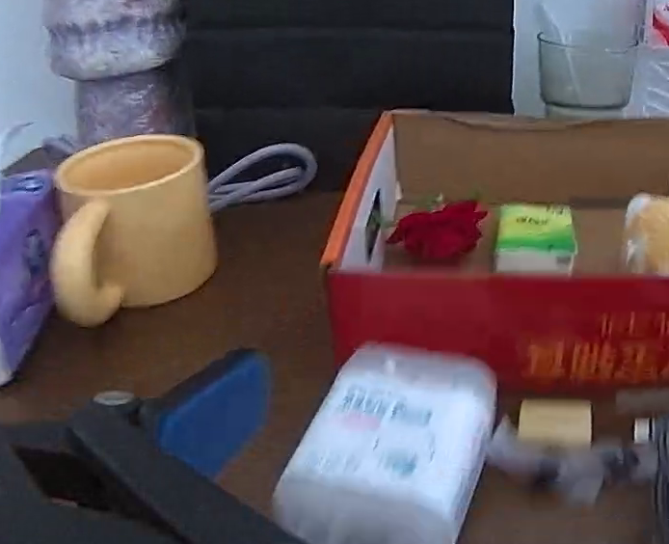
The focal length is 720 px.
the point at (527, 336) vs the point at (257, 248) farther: the point at (257, 248)
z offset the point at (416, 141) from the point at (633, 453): 0.228 metres
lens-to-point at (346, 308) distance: 0.317 metres
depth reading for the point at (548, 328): 0.305 metres
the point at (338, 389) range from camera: 0.286 metres
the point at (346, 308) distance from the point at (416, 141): 0.227 metres
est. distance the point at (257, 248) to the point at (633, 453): 0.288 metres
